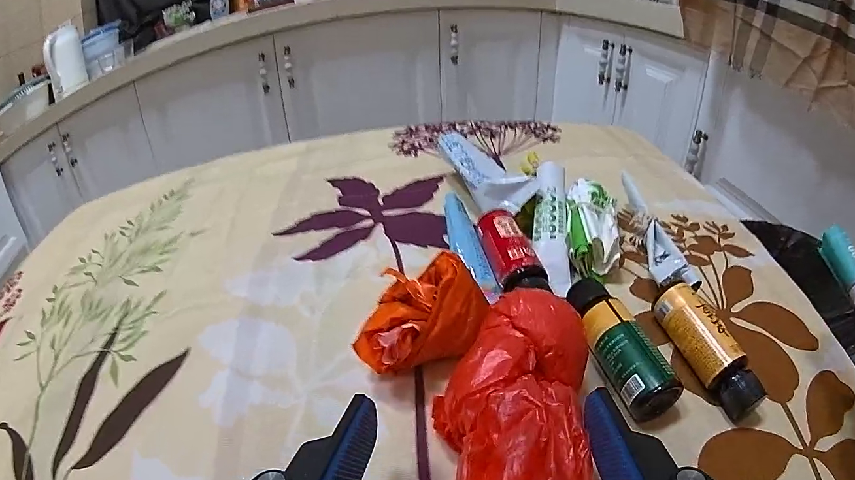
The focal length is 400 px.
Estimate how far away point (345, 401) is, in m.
0.154
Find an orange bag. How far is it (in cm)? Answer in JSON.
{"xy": [428, 317], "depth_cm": 15.4}
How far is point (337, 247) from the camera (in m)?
0.230
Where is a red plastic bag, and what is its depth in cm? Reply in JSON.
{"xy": [508, 409], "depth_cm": 10.9}
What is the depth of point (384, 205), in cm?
26.6
